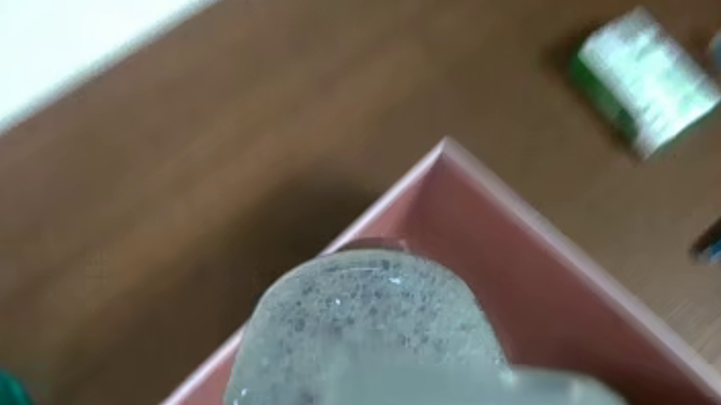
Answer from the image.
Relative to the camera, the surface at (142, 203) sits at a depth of 0.436m.
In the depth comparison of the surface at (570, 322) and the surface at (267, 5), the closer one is the surface at (570, 322).
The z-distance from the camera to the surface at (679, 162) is 0.445m.
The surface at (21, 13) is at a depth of 0.398m.
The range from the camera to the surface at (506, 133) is 0.454m.
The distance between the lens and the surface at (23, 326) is 0.408m.
